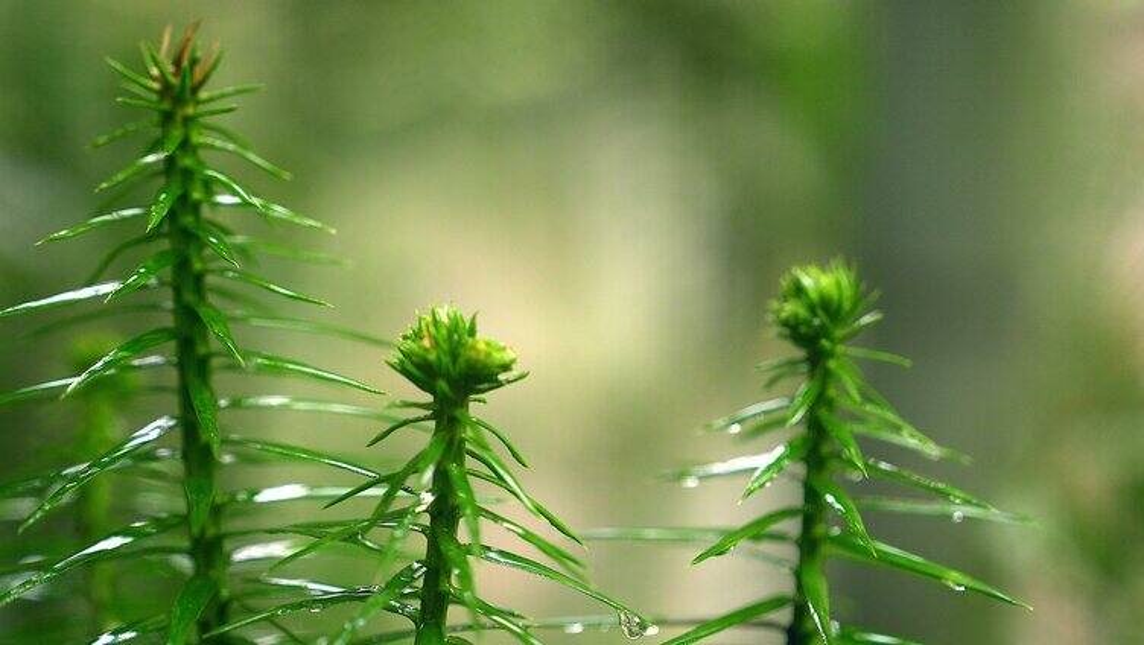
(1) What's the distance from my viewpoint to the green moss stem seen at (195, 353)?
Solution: Roughly 7 centimeters
